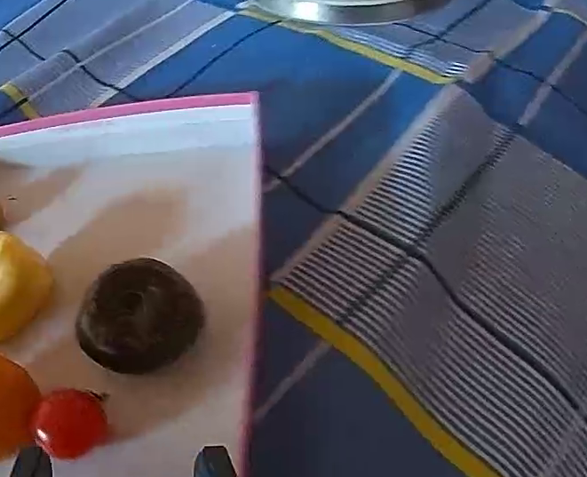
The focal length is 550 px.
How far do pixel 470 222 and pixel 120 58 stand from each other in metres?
0.240

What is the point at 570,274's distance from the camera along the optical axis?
21.5 centimetres

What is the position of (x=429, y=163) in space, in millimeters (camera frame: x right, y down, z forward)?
(63, -34, 243)

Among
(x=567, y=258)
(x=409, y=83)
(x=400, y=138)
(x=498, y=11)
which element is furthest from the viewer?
(x=498, y=11)

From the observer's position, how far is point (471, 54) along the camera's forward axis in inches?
11.90

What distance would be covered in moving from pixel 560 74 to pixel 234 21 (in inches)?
8.33

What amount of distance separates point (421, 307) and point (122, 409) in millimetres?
118

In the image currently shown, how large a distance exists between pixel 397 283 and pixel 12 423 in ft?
0.488

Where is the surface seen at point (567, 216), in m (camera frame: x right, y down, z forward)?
(0.129, -0.014, 0.232)

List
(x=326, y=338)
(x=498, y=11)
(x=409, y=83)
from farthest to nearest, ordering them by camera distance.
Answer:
(x=498, y=11), (x=409, y=83), (x=326, y=338)

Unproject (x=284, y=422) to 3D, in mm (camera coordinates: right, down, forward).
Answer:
(-1, 62, 179)

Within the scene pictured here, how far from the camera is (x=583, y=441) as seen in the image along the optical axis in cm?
17.3

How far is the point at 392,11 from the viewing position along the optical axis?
33.5 centimetres

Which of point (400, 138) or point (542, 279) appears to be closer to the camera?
point (542, 279)

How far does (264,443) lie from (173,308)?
0.056 m

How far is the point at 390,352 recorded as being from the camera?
19.2cm

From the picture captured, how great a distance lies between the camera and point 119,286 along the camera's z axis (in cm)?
18.8

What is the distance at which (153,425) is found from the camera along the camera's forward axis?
0.590ft

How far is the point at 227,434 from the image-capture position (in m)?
0.177

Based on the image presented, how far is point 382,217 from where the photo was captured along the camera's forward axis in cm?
23.1

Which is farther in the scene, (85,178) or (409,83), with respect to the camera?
(409,83)

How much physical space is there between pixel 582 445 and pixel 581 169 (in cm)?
13.5

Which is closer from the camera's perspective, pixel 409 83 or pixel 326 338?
pixel 326 338
